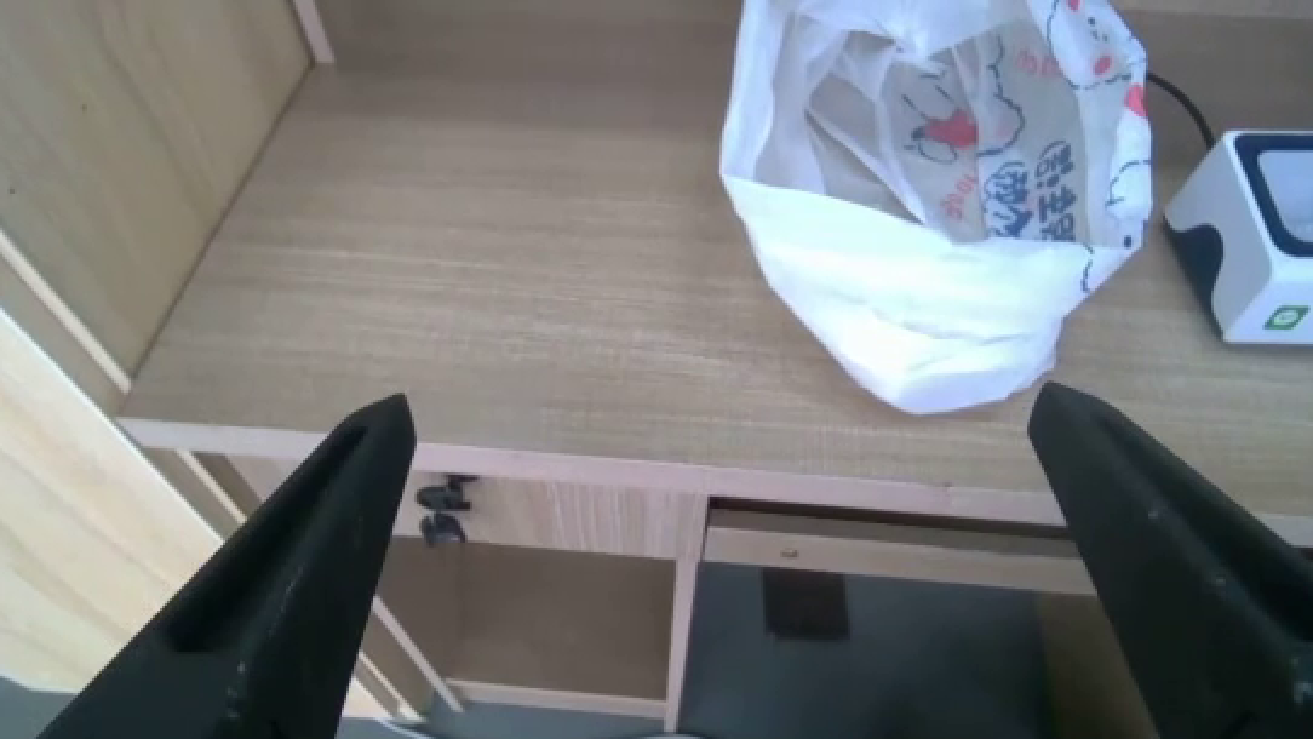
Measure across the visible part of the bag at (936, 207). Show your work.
Physical span ≈ 21.9 cm
Endpoints: (735, 207), (1149, 207)
Span in pixels = 1149 − 735 = 414 px
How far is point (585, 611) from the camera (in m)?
0.984
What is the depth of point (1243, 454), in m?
0.417
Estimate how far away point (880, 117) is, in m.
0.554
